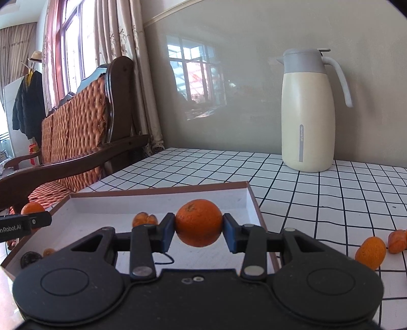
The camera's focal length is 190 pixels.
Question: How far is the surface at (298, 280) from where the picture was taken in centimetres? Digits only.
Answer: 5

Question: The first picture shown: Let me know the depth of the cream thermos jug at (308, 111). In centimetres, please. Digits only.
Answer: 33

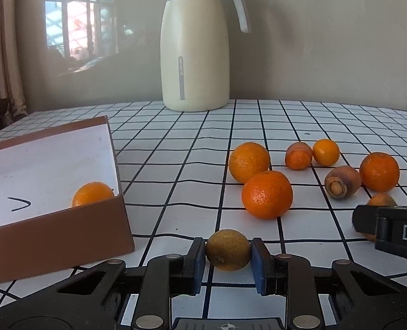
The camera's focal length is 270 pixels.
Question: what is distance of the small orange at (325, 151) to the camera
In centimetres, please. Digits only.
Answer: 27

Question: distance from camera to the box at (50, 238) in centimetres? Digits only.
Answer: 15

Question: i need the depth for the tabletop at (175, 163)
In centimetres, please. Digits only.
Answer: 30

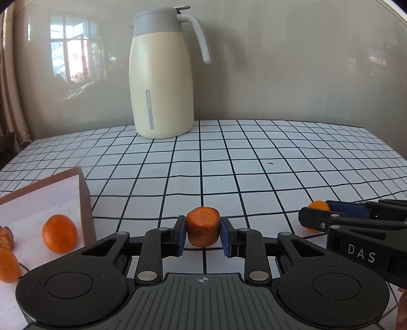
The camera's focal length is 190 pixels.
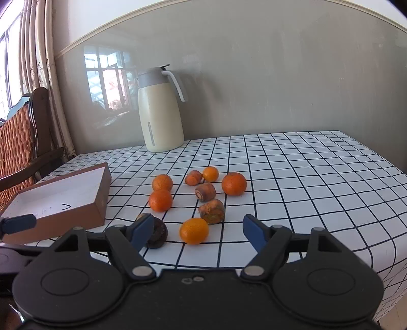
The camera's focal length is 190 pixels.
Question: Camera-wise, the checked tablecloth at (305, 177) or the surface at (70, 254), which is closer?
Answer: surface at (70, 254)

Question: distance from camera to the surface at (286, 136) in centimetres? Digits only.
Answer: 58

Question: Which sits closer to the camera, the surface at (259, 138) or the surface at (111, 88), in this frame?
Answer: surface at (259, 138)

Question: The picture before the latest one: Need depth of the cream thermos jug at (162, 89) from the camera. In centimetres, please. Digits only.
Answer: 32

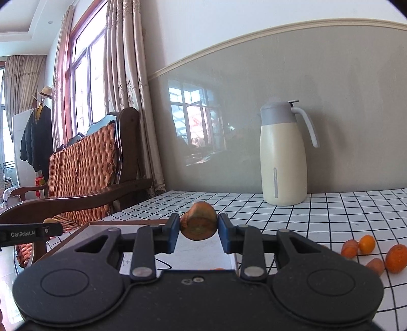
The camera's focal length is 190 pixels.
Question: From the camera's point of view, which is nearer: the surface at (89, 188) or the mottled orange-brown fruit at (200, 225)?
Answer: mottled orange-brown fruit at (200, 225)

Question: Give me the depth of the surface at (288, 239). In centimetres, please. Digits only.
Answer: 8

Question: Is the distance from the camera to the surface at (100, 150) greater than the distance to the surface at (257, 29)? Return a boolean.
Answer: True

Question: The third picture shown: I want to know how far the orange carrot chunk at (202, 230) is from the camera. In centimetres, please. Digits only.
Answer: 14

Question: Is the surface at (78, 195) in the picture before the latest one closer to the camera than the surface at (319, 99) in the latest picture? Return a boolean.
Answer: True

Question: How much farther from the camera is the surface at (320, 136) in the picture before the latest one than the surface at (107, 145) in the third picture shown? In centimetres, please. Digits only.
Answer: 17

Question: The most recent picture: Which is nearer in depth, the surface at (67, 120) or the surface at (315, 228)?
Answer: surface at (315, 228)

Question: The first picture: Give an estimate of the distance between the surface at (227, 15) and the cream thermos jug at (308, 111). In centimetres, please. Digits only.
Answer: 41

